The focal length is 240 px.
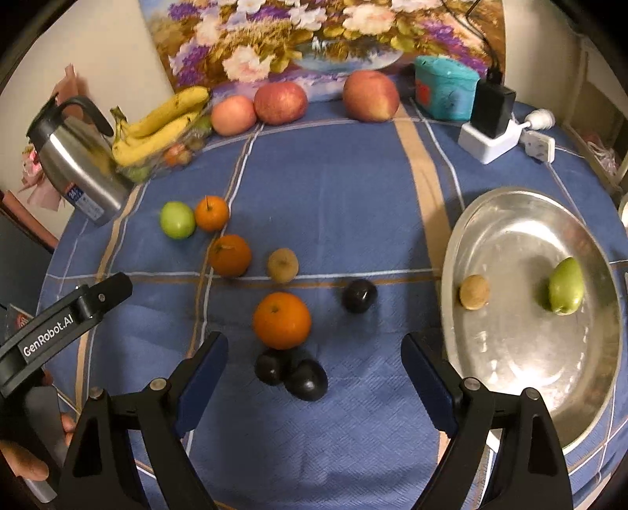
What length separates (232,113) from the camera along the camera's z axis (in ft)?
0.941

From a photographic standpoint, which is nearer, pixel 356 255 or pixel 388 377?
pixel 388 377

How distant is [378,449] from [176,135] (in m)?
0.436

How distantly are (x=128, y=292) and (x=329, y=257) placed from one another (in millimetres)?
158

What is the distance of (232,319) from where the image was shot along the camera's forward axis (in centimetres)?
18.9

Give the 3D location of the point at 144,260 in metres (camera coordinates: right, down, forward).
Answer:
(-0.208, -0.011, 0.244)

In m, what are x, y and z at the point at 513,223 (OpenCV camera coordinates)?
(0.189, -0.043, 0.166)

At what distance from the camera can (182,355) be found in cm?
18.3

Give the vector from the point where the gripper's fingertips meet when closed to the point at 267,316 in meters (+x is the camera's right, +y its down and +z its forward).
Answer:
(-0.030, -0.006, 0.024)

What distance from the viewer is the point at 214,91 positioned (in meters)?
0.309

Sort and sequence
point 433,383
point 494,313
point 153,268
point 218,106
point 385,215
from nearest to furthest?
1. point 433,383
2. point 494,313
3. point 385,215
4. point 153,268
5. point 218,106

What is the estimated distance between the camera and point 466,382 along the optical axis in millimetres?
66

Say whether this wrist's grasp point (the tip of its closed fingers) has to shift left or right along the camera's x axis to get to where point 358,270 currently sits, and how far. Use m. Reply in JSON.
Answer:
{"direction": "right", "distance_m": 0.035}

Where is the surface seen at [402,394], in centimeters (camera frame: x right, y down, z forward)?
(6.2, 8.6, 14.1)

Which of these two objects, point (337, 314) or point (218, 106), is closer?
point (337, 314)

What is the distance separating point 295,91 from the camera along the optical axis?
0.881 ft

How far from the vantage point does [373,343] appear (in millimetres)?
161

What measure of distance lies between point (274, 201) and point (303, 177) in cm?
4.1

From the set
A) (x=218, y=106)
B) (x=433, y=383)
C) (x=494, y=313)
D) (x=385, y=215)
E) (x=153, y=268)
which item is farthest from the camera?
(x=218, y=106)

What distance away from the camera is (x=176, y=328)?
0.195 m

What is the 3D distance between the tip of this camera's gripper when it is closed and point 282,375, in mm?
46

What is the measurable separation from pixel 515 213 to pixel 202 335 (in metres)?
0.308

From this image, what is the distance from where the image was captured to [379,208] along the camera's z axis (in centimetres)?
20.7

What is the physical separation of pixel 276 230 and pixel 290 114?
7.66 inches

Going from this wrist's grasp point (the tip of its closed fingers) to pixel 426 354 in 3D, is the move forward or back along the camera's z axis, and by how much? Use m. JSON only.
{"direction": "back", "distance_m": 0.043}

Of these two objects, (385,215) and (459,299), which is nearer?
(459,299)

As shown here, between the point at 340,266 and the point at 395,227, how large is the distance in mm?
59
